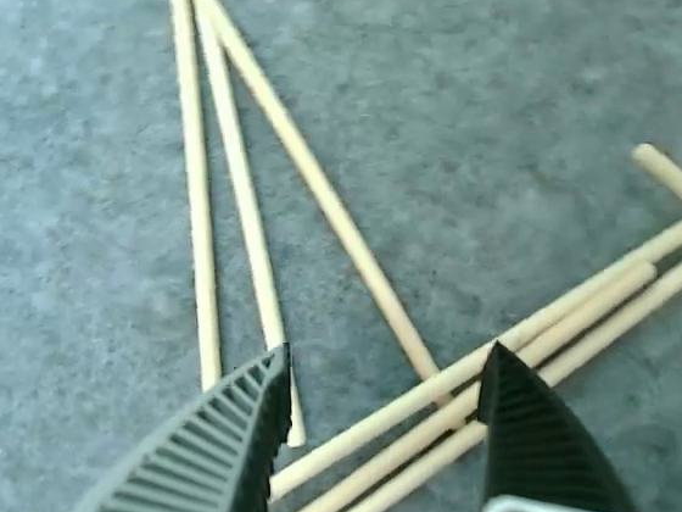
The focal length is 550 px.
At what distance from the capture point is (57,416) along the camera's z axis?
0.533ft

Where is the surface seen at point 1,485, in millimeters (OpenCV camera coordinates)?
(-101, 68, 163)

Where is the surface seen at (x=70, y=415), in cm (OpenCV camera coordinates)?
(-8.0, 4.7, 16.2)

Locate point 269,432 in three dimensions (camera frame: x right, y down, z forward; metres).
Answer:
(-0.013, 0.033, 0.104)

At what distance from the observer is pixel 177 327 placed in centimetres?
16.4

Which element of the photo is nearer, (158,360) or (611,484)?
(611,484)

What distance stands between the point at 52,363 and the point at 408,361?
0.105m

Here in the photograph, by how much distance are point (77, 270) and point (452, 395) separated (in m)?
0.118

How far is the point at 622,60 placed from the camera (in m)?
0.166

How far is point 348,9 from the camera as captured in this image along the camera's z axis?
0.177 m

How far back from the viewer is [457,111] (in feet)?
0.558

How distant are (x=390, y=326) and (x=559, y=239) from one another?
0.056 metres

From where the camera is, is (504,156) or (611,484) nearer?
(611,484)

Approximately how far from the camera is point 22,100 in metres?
0.182

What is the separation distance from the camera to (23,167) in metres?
0.177

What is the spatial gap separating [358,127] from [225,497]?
121 mm

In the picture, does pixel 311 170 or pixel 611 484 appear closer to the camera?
pixel 611 484

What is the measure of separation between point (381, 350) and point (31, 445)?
10.7 cm

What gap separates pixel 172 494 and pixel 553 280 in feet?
0.401

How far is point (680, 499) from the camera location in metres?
0.152

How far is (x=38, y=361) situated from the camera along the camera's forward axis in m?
0.164
